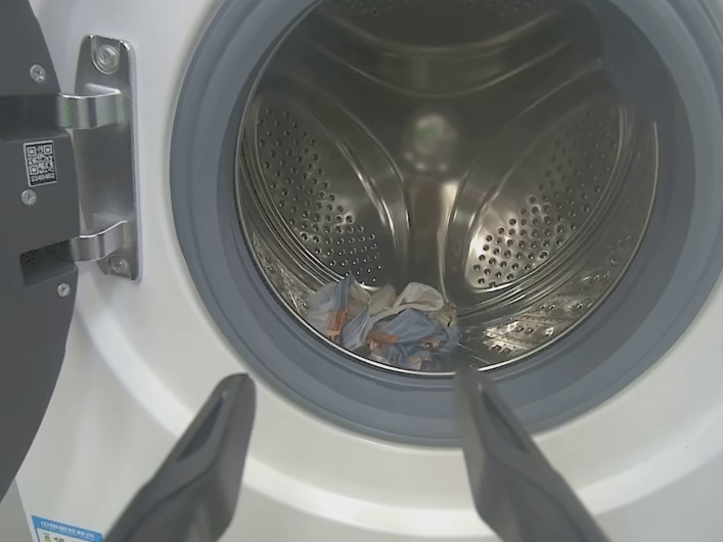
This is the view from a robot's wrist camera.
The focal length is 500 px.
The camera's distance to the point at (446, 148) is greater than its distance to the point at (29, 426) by 32.2 cm.
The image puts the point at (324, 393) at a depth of 34.8 cm.
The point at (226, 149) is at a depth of 28.2 cm.
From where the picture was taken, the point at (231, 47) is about 25.1 cm away.
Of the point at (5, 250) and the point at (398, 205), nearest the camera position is the point at (5, 250).
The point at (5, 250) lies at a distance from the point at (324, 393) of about 20.6 cm.
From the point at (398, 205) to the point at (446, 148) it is 8.8 cm.
